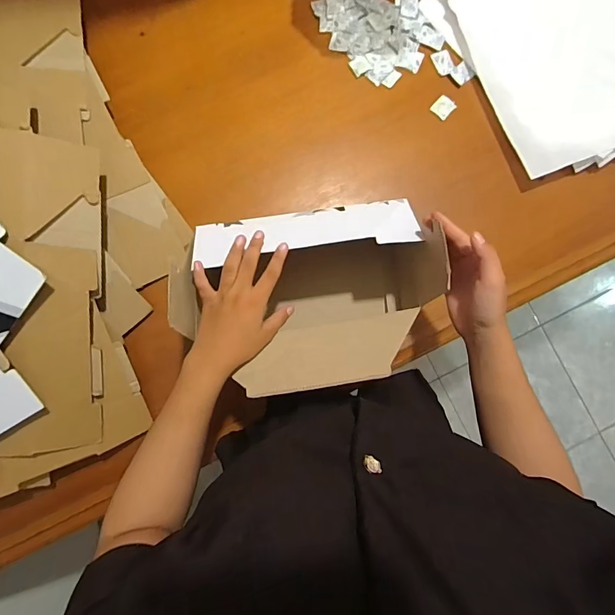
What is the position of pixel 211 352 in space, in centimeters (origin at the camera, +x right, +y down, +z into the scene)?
(-10.1, 4.8, 41.6)

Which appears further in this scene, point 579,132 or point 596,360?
point 596,360

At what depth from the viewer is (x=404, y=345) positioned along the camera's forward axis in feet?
1.975

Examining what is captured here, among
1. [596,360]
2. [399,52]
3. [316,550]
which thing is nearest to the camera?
[316,550]

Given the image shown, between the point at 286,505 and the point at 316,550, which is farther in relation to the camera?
the point at 286,505

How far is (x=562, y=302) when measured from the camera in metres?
1.323

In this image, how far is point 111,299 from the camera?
1.848 feet

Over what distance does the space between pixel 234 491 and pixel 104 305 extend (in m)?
0.386

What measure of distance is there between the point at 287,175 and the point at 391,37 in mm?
280

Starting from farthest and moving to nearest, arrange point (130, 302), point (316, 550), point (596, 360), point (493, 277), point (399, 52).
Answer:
point (596, 360)
point (399, 52)
point (130, 302)
point (493, 277)
point (316, 550)

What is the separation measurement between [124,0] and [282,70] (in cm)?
27.9

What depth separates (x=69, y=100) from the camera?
0.554 m

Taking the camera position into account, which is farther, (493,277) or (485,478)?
(493,277)

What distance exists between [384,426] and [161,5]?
2.395ft

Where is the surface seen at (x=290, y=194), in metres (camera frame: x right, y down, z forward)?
(-0.027, -0.178, 0.622)

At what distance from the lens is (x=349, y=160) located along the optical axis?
2.030 ft

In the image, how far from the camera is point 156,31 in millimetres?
633

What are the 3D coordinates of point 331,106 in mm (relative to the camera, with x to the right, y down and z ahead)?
(39, -318, 625)

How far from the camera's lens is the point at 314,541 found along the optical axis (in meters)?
0.239

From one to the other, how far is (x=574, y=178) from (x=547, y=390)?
2.941 ft

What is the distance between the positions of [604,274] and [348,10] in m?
1.244

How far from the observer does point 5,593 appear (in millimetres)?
735

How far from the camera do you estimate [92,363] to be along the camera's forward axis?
0.509 m
